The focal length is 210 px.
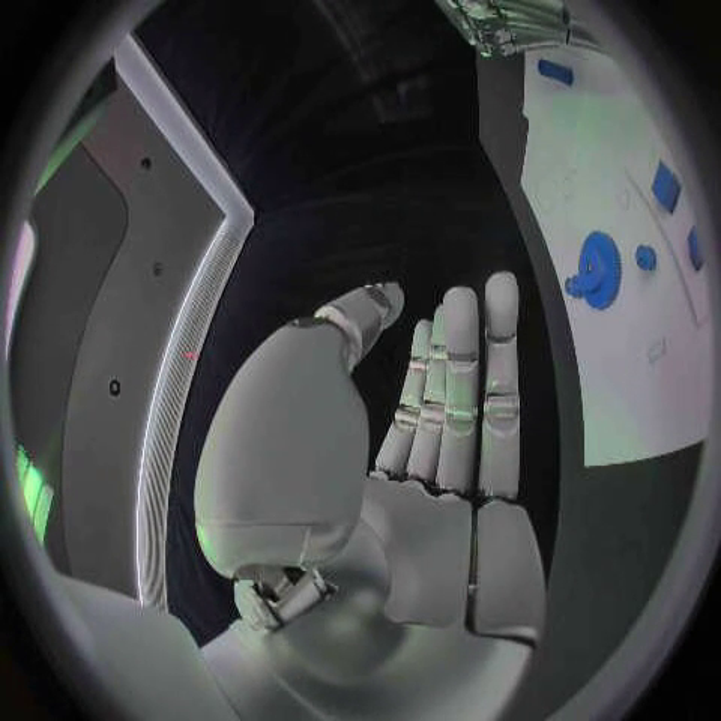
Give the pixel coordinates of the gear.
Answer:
(600,271)

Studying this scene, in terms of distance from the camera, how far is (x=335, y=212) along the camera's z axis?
95.7 centimetres

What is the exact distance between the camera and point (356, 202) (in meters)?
0.906

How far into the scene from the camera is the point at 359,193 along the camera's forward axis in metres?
0.917

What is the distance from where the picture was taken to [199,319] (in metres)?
1.304

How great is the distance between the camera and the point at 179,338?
119.1 cm
